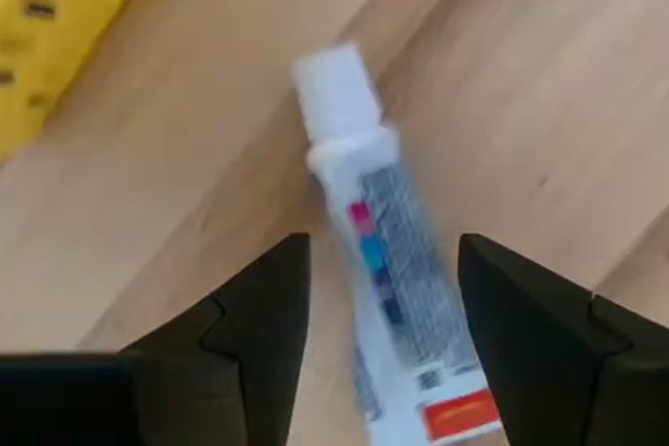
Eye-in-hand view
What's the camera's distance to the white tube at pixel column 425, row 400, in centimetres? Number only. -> 12.4
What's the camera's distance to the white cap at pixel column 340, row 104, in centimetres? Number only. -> 10.7
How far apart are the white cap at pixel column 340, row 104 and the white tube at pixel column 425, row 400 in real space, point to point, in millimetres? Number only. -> 76
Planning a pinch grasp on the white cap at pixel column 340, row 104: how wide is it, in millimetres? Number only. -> 16
